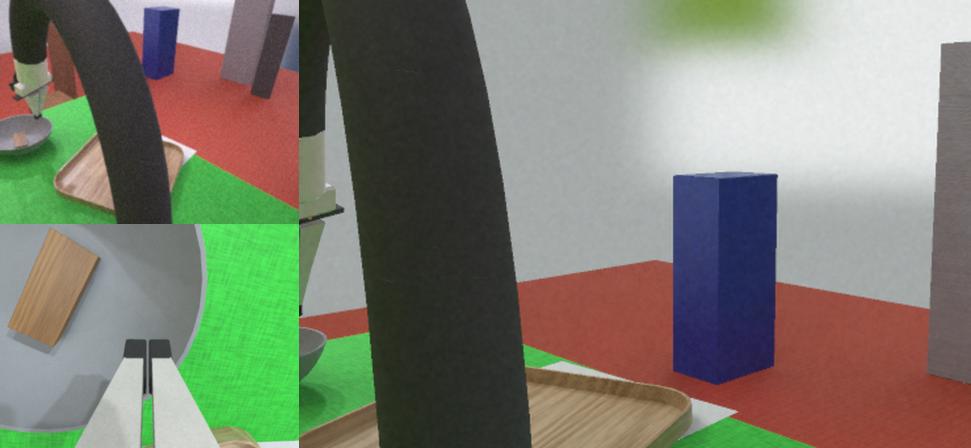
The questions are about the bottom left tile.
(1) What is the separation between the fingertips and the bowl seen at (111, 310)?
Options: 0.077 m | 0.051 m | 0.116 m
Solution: 0.077 m
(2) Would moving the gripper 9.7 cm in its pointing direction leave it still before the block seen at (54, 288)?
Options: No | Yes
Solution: No
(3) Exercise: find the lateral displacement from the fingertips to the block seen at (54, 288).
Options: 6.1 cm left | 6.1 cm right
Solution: 6.1 cm left
